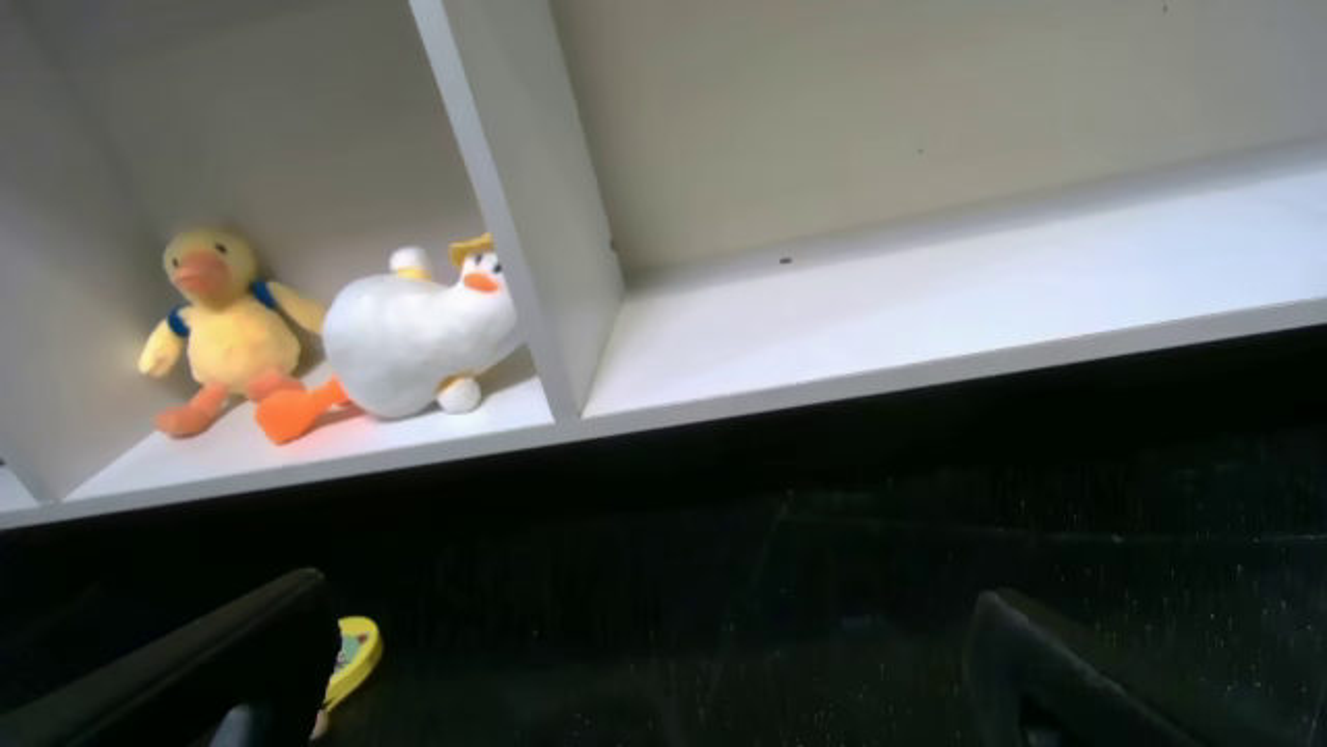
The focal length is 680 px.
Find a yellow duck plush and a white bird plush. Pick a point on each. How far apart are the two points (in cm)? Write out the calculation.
Yellow duck plush: at (229, 324), depth ~ 43.1 cm
White bird plush: at (417, 333), depth ~ 34.0 cm
Difference across the image ~ 15.4 cm
Depth difference = 43.1 - 34.0 = 9.1 cm
Distance = sqrt(difference across the image**2 + depth difference**2) = sqrt(15.4**2 + 9.1**2) = 17.9 cm
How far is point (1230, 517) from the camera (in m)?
0.293
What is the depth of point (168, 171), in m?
0.449
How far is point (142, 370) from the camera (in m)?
0.439
